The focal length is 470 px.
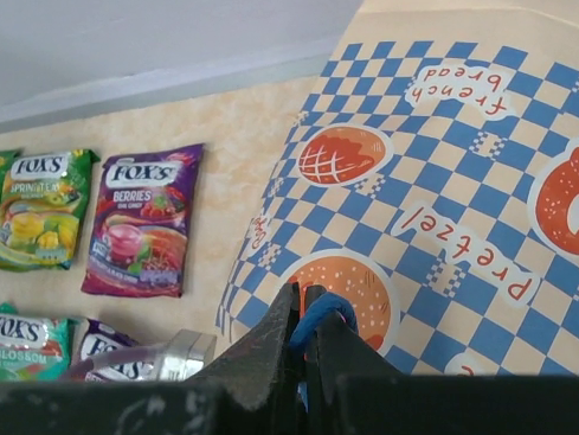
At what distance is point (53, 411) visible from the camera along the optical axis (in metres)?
0.033

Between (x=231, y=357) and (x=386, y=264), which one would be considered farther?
(x=386, y=264)

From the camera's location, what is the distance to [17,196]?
57.7cm

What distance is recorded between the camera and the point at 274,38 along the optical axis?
1.608 ft

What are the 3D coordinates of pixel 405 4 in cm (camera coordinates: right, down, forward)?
(6.5, -11.9, 25.6)

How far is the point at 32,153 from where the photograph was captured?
63.0 cm

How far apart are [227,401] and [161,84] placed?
575mm

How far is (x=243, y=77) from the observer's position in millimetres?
514

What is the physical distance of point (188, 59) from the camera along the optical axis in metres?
0.538

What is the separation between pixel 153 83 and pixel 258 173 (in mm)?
199

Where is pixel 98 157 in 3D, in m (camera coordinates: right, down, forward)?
(-0.230, -0.073, 0.576)

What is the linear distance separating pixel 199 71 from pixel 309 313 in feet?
1.587

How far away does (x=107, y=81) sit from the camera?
0.593 metres

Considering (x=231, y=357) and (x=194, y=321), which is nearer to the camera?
(x=231, y=357)

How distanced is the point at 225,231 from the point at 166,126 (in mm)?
156

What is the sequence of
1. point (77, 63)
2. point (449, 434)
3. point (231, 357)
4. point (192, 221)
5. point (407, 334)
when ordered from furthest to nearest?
point (77, 63) > point (192, 221) > point (407, 334) > point (231, 357) > point (449, 434)

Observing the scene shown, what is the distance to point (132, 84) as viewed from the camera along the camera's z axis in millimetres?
580
